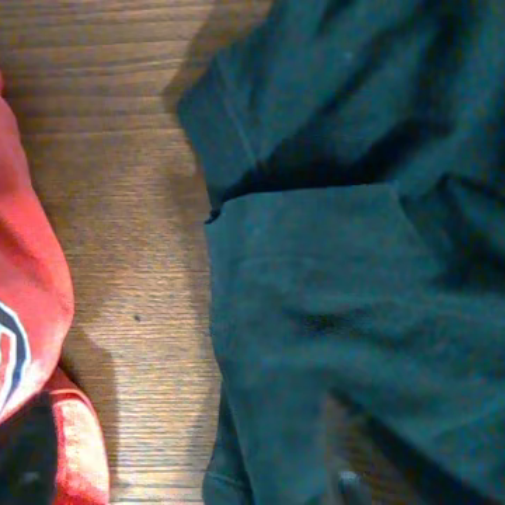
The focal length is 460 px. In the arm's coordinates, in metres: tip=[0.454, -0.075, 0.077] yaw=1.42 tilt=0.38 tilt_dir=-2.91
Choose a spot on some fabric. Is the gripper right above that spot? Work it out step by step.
Fabric: at (411, 126)
Where the gripper would land: (221, 322)
Offset right in the picture ≈ 0.065 m
Offset up in the picture ≈ 0.072 m
Picture right, in the arm's axes = (cos(yaw), sin(yaw)) = (cos(1.42), sin(1.42)) = (0.150, 0.989)
Picture up, in the arm's axes = (-sin(yaw), cos(yaw)) = (-0.989, 0.150)
Move = offset right × picture right + offset up × picture up = 0.065 × (0.150, 0.989) + 0.072 × (-0.989, 0.150) = (-0.061, 0.075) m
Target = tip + move = (0.454, -0.075) + (-0.061, 0.075) = (0.393, 0.000) m
Distance to move = √((-0.061)² + 0.075²) = 0.097 m
Lined up (within 0.02 m)? 0.097 ≥ 0.02, so no
